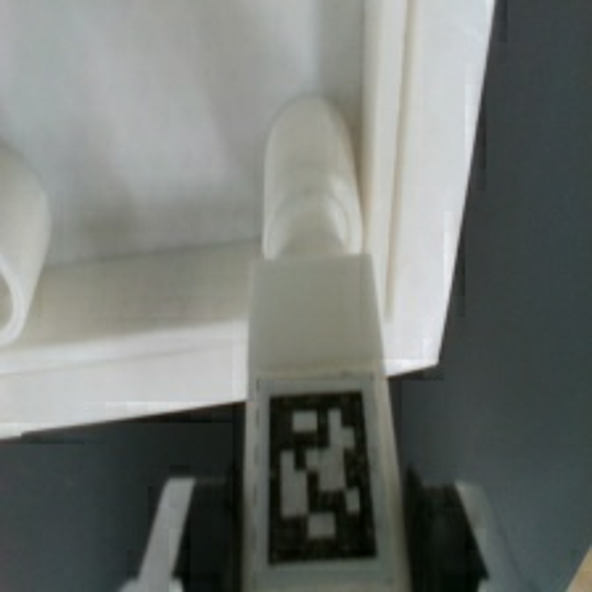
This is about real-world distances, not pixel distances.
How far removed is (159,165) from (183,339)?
3.8 cm

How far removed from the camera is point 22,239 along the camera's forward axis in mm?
144

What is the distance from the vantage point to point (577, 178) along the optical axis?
0.562 feet

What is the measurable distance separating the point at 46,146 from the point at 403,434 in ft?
0.63

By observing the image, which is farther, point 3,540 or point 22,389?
point 3,540

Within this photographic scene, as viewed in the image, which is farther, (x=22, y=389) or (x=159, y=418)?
(x=159, y=418)

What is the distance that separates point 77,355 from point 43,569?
187 millimetres

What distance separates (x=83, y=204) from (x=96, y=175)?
1.1 centimetres

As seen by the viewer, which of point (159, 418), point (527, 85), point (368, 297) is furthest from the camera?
point (159, 418)

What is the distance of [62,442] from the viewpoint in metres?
0.23

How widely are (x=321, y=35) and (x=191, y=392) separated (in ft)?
0.30

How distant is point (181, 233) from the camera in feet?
0.56

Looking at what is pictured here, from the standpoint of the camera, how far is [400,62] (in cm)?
11.5

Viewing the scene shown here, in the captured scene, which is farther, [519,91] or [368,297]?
[519,91]

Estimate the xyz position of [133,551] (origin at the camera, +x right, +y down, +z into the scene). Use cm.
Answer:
(-11.3, 9.9, 28.3)

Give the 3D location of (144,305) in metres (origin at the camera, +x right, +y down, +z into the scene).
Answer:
(-0.060, 0.003, 0.162)

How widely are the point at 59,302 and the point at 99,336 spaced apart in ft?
0.07

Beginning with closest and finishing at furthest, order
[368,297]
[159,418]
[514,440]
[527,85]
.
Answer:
[368,297] → [527,85] → [159,418] → [514,440]

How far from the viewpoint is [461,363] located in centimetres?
21.7

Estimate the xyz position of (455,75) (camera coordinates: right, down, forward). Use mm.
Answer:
(44, -34, 117)

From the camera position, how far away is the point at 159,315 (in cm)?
15.9

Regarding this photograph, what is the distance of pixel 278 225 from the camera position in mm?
101

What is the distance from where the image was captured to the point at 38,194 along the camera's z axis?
0.15 meters
